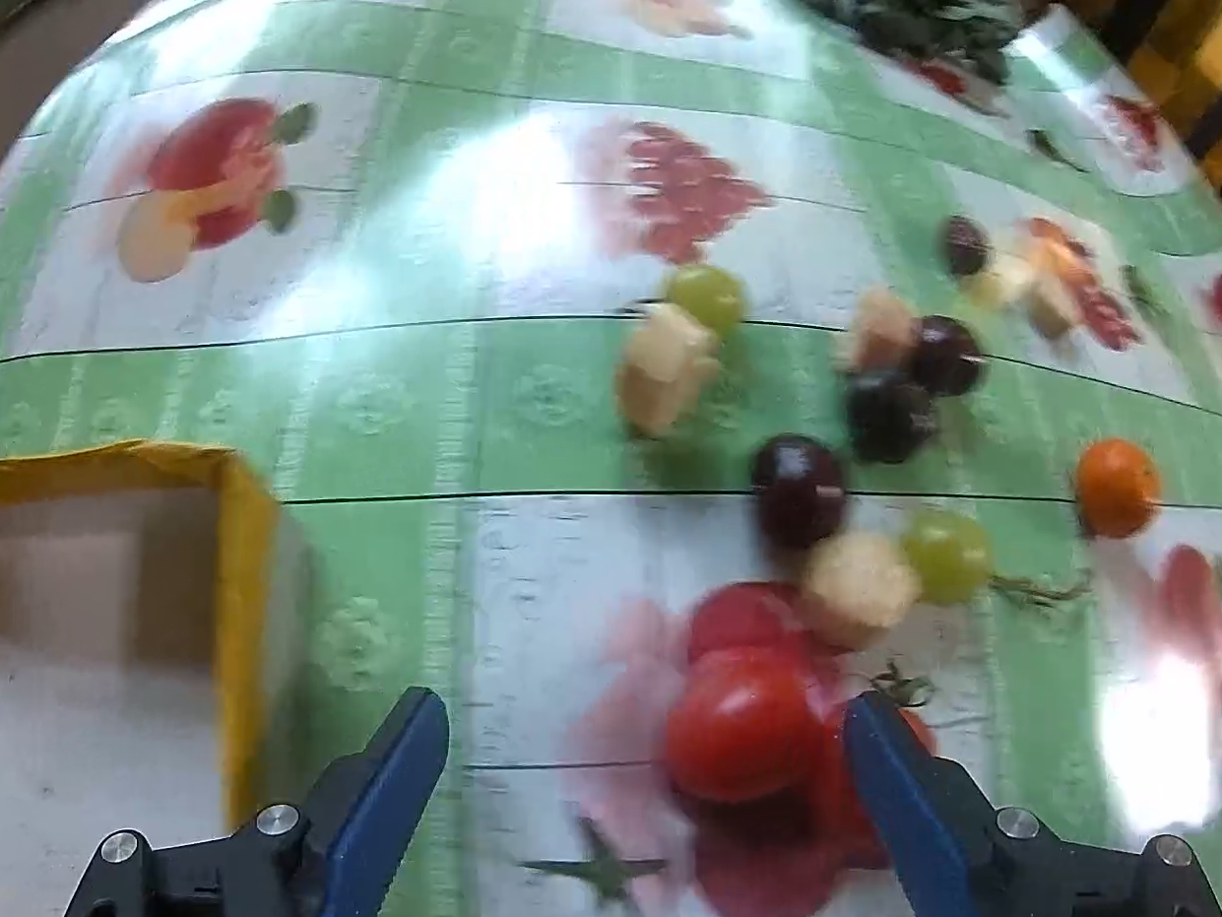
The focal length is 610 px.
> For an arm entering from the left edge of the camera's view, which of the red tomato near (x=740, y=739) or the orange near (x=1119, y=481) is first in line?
the red tomato
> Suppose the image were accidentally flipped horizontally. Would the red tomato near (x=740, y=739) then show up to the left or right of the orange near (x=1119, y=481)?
right
